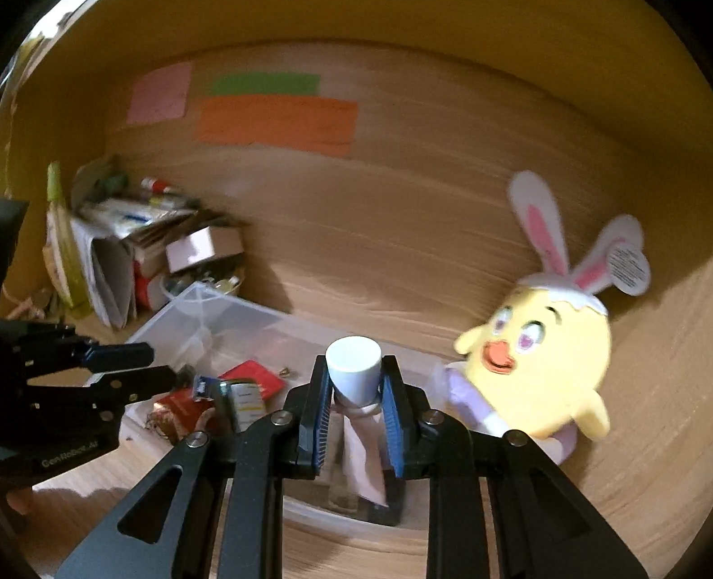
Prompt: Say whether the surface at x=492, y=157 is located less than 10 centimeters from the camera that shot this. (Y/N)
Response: N

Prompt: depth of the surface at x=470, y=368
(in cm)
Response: 24.6 centimeters

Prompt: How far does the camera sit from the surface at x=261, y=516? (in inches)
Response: 1.6 inches

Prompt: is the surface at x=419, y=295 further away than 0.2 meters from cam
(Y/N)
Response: Y

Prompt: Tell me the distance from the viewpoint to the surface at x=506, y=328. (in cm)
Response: 22.4 centimeters

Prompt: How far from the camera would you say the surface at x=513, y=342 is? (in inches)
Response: 8.2 inches

